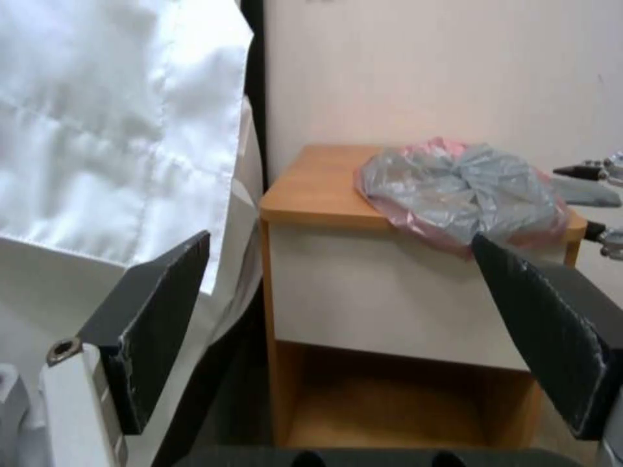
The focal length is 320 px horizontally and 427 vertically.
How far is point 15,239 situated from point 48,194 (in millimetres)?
19

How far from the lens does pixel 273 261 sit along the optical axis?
1.410 ft

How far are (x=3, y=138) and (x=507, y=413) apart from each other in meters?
0.618

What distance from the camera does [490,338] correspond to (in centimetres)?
40.5

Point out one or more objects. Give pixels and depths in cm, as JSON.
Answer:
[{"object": "table", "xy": [311, 187], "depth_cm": 46.0}, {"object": "garbage bag", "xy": [461, 191], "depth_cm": 37.7}]

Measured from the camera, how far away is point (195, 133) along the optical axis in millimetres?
151

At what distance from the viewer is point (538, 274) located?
0.090 m

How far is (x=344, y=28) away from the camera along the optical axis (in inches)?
24.65

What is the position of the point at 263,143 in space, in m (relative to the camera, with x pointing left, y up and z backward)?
(0.109, 0.149, -0.710)

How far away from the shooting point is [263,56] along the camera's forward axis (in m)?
0.653

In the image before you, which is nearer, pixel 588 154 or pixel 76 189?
pixel 76 189

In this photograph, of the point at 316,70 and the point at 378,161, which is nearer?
the point at 378,161

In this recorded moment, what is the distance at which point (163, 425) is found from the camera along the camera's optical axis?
24.3 centimetres

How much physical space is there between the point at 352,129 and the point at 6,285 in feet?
1.998

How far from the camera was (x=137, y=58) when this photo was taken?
14.5cm

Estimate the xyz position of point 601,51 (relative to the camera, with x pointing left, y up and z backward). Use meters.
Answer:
(-0.521, 0.244, -0.562)

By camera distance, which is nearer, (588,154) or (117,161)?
(117,161)

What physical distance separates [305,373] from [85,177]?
0.622 m
